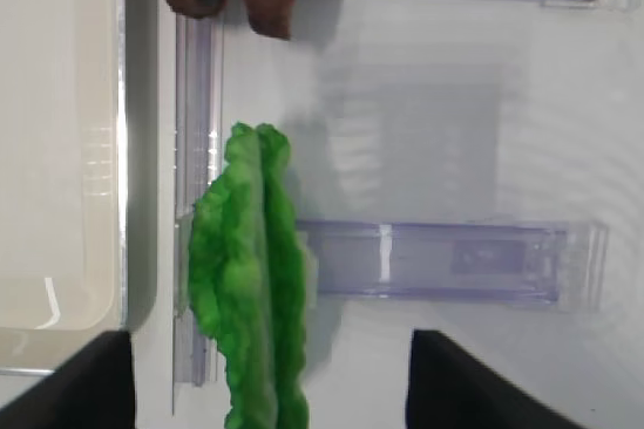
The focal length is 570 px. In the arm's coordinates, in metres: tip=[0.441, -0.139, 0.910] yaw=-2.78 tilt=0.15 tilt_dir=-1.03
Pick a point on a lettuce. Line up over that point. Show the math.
Lettuce: pixel (251, 339)
Going straight down, the gripper lands at: (270, 358)
Gap right in the image ≈ -0.004 m
Gap up in the image ≈ 0.005 m
Image right, in the arm's axes = (cos(yaw), sin(yaw)) = (cos(-2.78), sin(-2.78)) = (-0.935, -0.354)
Image up, in the arm's axes = (-sin(yaw), cos(yaw)) = (0.354, -0.935)
Move = gap right · image right + gap up · image up = -0.004 · (-0.935, -0.354) + 0.005 · (0.354, -0.935) = (0.006, -0.003) m
New position = tip + move = (0.441, -0.139) + (0.006, -0.003) = (0.447, -0.142) m
Length of the move = √(0.006² + (-0.003)²) = 0.007 m
Lined up before the move (within 0.02 m)? 0.007 < 0.02, so yes
